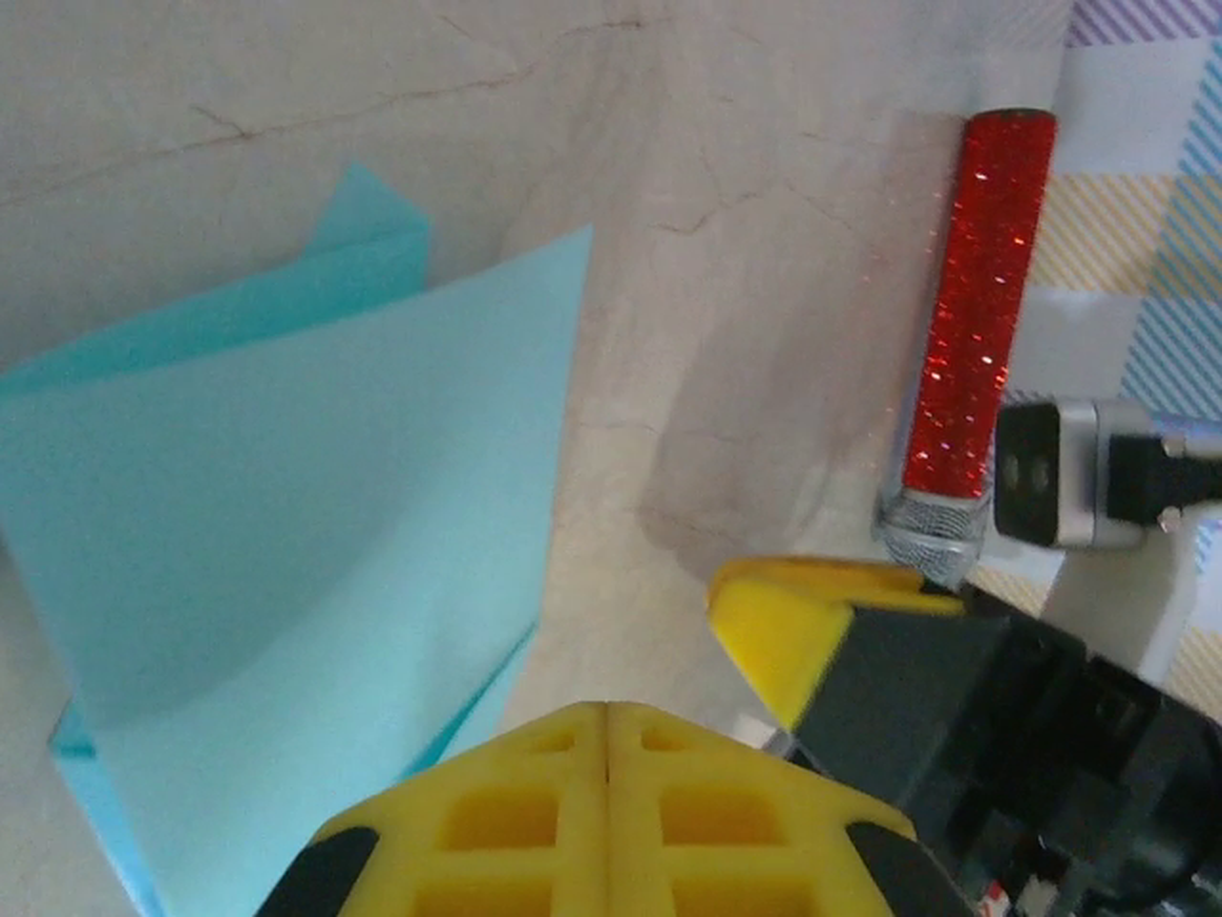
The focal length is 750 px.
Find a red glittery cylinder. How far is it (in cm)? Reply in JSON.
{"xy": [1007, 144], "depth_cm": 34.8}
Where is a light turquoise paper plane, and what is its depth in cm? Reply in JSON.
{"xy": [277, 486], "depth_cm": 11.5}
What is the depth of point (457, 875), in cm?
5.8
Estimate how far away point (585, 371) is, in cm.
17.9
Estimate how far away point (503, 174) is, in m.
0.145
